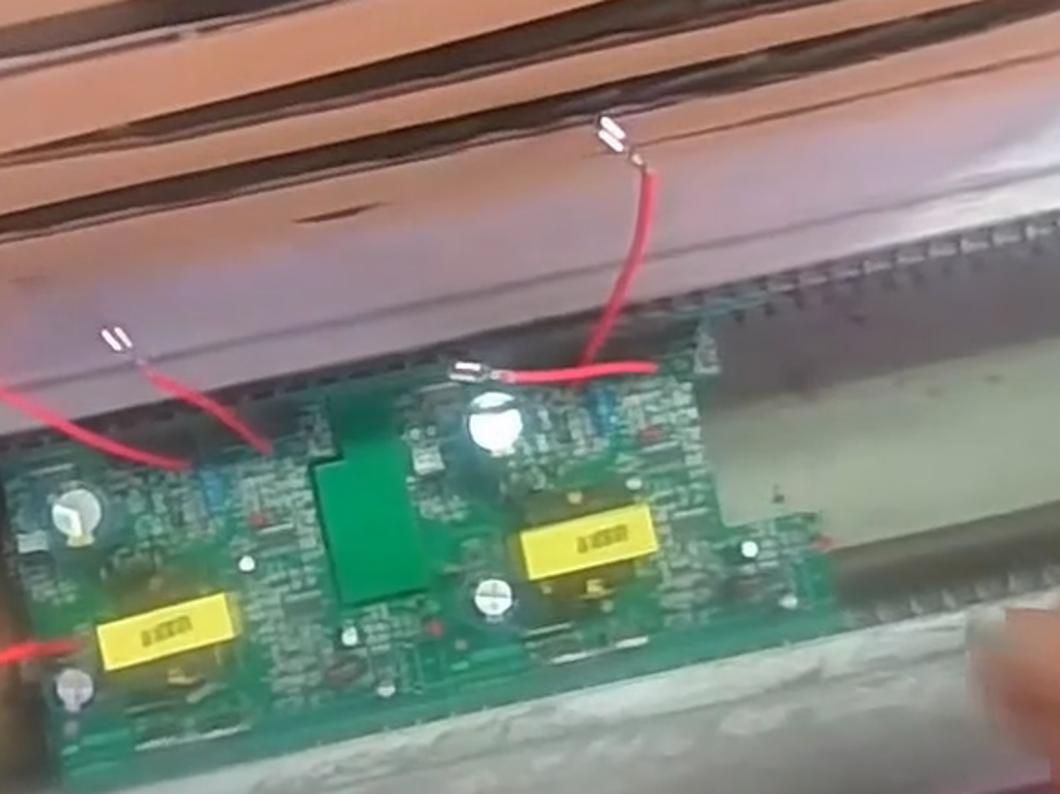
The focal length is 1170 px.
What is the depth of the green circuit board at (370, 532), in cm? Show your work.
Edges: (33, 679), (802, 516)
True size ≈ 21.2 cm
Apparent size = √((802 − 33)² + (679 − 516)²) = 786 px
Distance = focal length × true size ÷ apparent size = 1170 × 21.2 ÷ 786 = 31.6 cm
